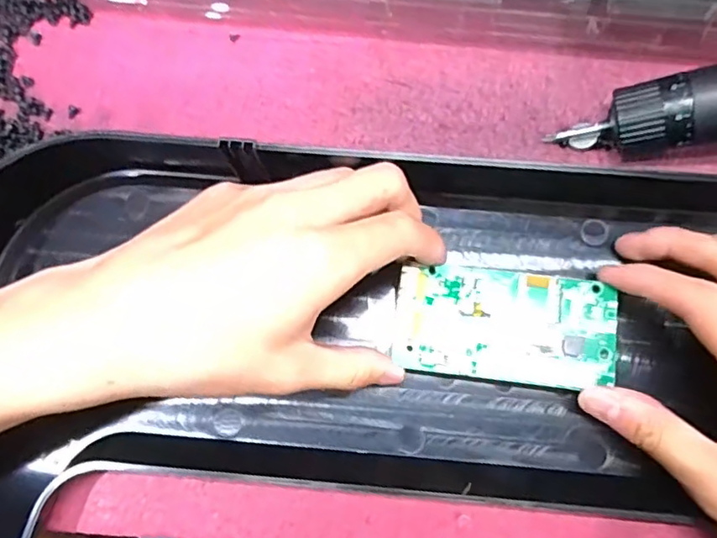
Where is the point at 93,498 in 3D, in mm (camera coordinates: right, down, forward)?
(-118, 102, 257)

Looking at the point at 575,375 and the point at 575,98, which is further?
the point at 575,98

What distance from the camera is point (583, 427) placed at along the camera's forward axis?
0.836 feet

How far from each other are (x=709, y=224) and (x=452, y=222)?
0.408 feet

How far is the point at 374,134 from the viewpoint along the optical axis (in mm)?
286

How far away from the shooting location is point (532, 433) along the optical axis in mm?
255

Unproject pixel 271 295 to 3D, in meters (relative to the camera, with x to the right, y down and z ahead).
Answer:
(-0.030, 0.009, 0.196)

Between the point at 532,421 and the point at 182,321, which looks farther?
the point at 532,421

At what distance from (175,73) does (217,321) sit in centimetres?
15.7

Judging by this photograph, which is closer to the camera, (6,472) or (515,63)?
(6,472)

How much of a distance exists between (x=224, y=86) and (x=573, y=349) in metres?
0.208

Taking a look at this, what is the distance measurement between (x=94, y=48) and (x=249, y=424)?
20.7cm

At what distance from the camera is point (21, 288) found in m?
0.203

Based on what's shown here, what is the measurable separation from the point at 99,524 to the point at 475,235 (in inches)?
8.39

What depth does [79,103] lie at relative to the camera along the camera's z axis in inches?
11.51

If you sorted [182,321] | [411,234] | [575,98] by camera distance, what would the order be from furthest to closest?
1. [575,98]
2. [411,234]
3. [182,321]

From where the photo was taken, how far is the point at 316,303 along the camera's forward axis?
0.205m

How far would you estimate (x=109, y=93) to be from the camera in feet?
0.961

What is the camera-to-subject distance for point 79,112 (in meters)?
0.292

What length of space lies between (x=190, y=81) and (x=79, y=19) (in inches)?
2.78

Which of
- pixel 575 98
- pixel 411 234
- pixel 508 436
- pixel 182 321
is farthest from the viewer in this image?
pixel 575 98

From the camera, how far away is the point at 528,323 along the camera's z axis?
9.92 inches

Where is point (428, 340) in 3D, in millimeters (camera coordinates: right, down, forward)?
(31, 31, 254)
